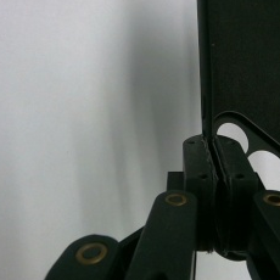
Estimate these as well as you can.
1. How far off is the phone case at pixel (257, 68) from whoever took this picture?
13.1cm
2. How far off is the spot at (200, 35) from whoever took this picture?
11.7cm
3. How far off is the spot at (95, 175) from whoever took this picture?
16.9cm
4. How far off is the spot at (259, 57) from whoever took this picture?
13.6cm
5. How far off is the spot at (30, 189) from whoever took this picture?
15.2cm
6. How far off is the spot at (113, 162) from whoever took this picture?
17.6cm
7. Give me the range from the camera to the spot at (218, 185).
8.4cm
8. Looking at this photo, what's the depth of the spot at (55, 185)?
15.8cm
